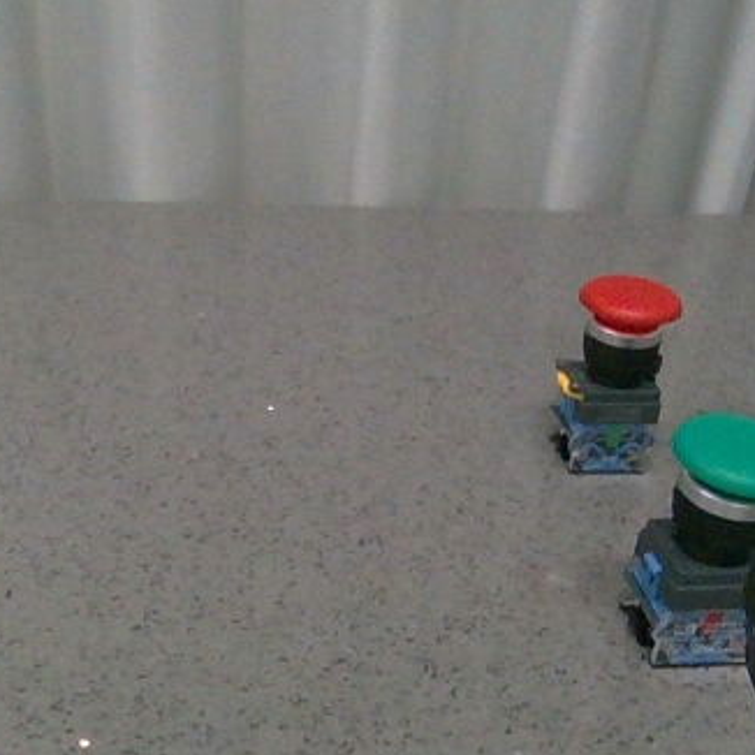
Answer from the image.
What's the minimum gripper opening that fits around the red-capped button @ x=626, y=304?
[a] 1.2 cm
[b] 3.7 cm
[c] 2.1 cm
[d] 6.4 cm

[b] 3.7 cm

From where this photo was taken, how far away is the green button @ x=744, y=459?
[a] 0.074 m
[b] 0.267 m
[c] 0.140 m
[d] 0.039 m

[b] 0.267 m

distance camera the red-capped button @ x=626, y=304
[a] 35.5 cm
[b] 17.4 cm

[a] 35.5 cm

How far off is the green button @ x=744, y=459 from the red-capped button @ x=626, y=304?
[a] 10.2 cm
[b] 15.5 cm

[a] 10.2 cm

